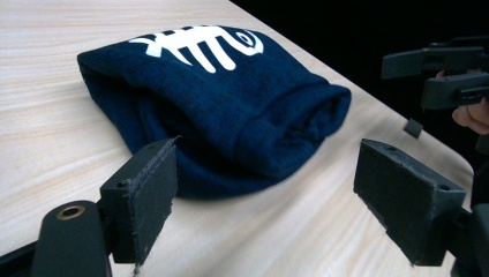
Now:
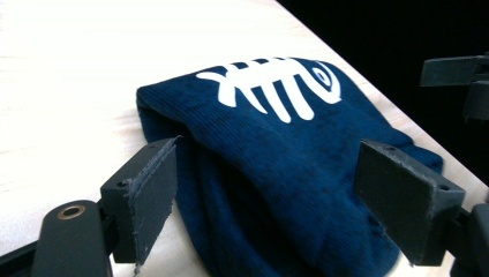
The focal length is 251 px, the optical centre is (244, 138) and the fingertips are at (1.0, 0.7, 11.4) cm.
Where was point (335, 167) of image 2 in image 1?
[256, 102]
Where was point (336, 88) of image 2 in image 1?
[259, 47]
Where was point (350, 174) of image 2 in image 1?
[269, 106]
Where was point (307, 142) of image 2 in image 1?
[231, 86]
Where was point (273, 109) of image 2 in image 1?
[200, 63]
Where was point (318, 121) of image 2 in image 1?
[240, 70]
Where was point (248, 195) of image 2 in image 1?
[181, 122]
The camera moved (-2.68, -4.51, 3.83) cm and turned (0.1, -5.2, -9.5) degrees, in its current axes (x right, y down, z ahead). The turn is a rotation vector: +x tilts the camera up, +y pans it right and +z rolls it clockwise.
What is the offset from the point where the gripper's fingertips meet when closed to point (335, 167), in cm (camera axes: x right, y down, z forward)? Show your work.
Match in image 1: (256, 102)
Lens distortion: small
With the camera's turn undone = (256, 102) rotated by (-0.1, 5.2, 9.5) degrees = (285, 106)
Parallax in y = 106 - 167 = -61 px
Pixels from centre = 106 - 138 = -32 px
Depth = (focal length * move down - pixels from centre * move ahead) / parallax = (251 * (-4.51) - (-32) * 3.83) / (-61) = (-1132.01 - (-122.56)) / (-61) = -1009.45 / (-61) = 16.5 cm
Right of the camera = (x - centre x) * depth / focal length = (335 - 244) * 16.5 / 251 = 6.0 cm
Down from the camera = (y - centre y) * depth / focal length = (167 - 138) * 16.5 / 251 = 1.9 cm
Offset = (right, down, depth) - fingertips = (6.0, 1.9, 16.5) - (1.0, 0.7, 11.4) = (5.0, 1.2, 5.1) cm
Is that point where the fingertips would close? no
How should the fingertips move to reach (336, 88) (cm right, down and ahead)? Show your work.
Match in image 1: (259, 47)
Lens distortion: small
With the camera's turn undone = (259, 47) rotated by (-0.1, 5.2, 9.5) degrees = (297, 52)
Parallax in x = 297 - 336 = -39 px
Pixels from centre = 297 - 244 = 53 px
Depth = (focal length * move right - pixels from centre * move ahead) / parallax = (251 * (-2.68) - 53 * 3.83) / (-39) = (-672.68 - 202.99) / (-39) = -875.67 / (-39) = 22.5 cm
Right of the camera = (x - centre x) * depth / focal length = (336 - 244) * 22.5 / 251 = 8.2 cm
Down from the camera = (y - centre y) * depth / focal length = (88 - 138) * 22.5 / 251 = -4.5 cm
Offset = (right, down, depth) - fingertips = (8.2, -4.5, 22.5) - (1.0, 0.7, 11.4) = (7.2, -5.2, 11.1) cm
Is that point where the fingertips would close? no
